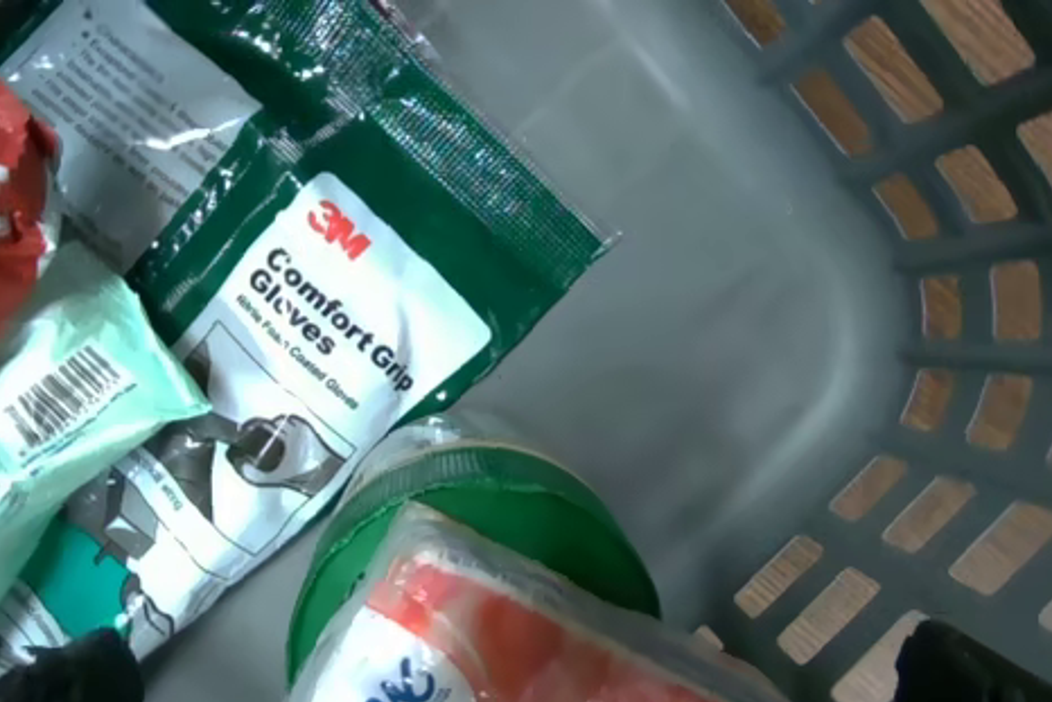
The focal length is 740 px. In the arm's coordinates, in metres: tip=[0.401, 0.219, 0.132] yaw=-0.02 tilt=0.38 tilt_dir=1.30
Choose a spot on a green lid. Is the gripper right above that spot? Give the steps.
Green lid: at (495, 486)
Where the gripper would land: (526, 663)
Gap right in the picture ≈ -0.003 m
Gap up in the picture ≈ 0.019 m
Picture right, in the arm's axes = (cos(yaw), sin(yaw)) = (cos(-0.02), sin(-0.02)) = (1.000, -0.020)
Picture up, in the arm's axes = (-sin(yaw), cos(yaw)) = (0.020, 1.000)
Move = gap right × picture right + gap up × picture up = -0.003 × (1.000, -0.020) + 0.019 × (0.020, 1.000) = (-0.003, 0.019) m
Goal = tip + move = (0.401, 0.219) + (-0.003, 0.019) = (0.398, 0.238) m
Length of the move = √((-0.003)² + 0.019²) = 0.019 m
Lined up (within 0.02 m)? 0.019 < 0.02, so yes
